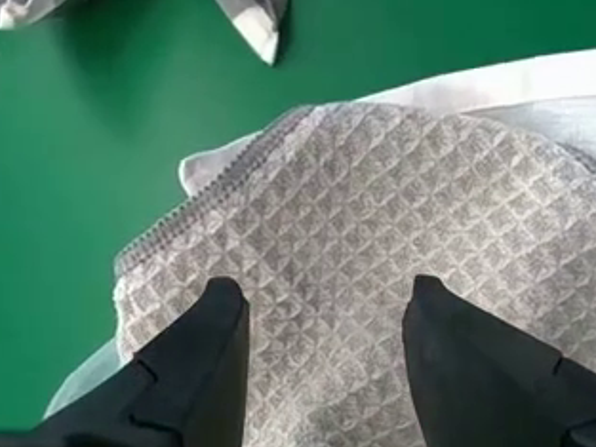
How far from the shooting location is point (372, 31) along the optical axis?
0.36 meters

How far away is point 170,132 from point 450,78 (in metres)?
0.23

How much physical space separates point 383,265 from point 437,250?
15 millimetres

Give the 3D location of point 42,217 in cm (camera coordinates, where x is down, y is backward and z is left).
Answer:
(-0.4, -36.8, 15.6)

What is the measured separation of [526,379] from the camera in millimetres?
70

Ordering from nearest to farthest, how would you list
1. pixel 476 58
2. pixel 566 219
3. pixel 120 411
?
pixel 120 411
pixel 566 219
pixel 476 58

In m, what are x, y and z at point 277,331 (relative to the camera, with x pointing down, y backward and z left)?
(0.030, -0.173, 0.006)

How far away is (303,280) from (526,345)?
9.6cm

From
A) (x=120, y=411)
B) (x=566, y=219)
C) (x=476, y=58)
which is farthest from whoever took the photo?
(x=476, y=58)

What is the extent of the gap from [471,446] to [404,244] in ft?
0.32

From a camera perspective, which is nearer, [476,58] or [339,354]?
[339,354]

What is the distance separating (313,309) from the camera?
17.6 centimetres

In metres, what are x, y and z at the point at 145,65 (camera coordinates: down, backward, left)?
(-0.100, -0.383, 0.097)

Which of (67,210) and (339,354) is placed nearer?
(339,354)

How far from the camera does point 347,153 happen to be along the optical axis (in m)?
0.16

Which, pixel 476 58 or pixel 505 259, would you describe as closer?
pixel 505 259

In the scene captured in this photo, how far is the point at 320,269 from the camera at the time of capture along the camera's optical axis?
17.3 centimetres

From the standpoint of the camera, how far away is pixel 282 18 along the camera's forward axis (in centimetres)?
37.3

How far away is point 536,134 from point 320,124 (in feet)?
0.19

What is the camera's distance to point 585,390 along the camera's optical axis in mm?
68

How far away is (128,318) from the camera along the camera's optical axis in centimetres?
16.4

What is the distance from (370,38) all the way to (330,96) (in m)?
0.04

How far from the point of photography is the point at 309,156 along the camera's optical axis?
0.524 feet
